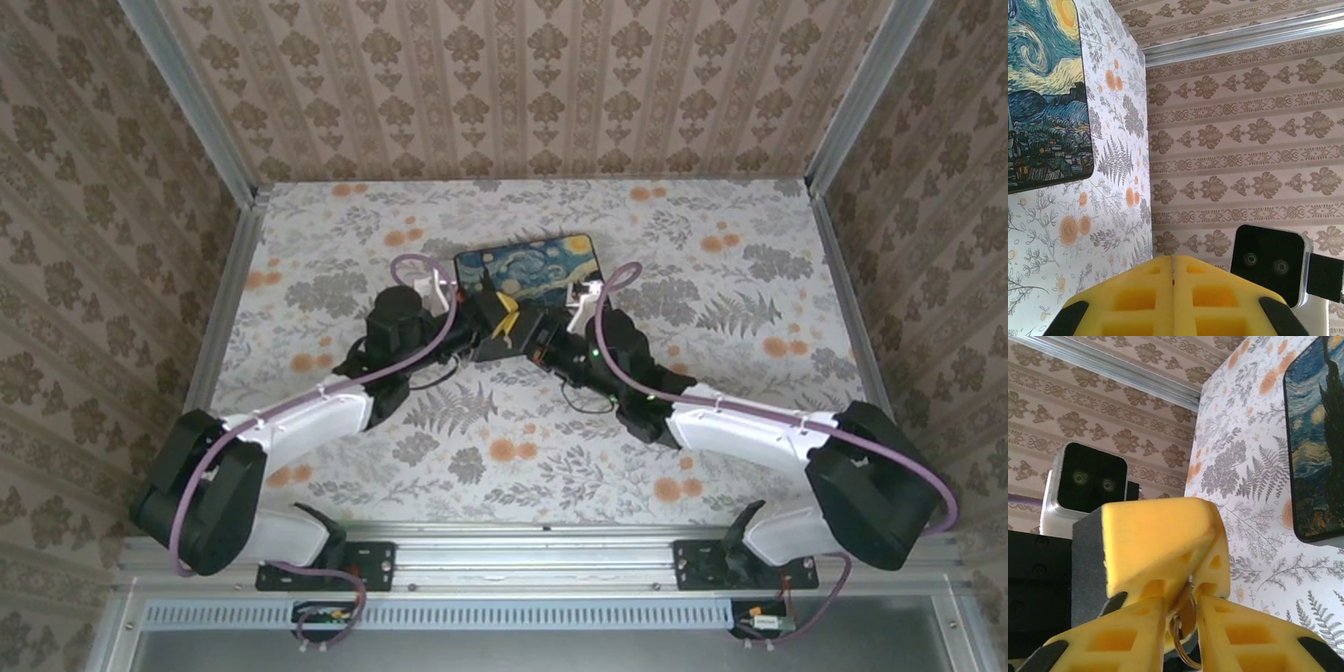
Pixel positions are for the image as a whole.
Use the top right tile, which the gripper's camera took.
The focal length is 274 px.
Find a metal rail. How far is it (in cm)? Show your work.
Position in the image: (1256, 31)
Edges: (1265, 23), (1269, 44)
Apparent size = √((1269 − 1265)² + (44 − 23)²) = 21 px
Actual size ≈ 5.4 cm
Depth = focal length × actual size / apparent size = 274 × 5.4 / 21 = 70.5 cm
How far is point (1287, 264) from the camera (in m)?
0.15
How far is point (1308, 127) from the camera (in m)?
0.68
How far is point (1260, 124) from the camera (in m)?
0.71
